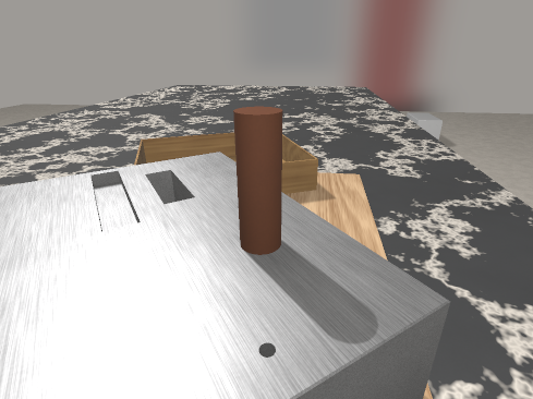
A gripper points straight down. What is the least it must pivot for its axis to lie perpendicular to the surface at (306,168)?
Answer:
90°
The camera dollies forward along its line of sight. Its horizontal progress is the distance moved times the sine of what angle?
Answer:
65°
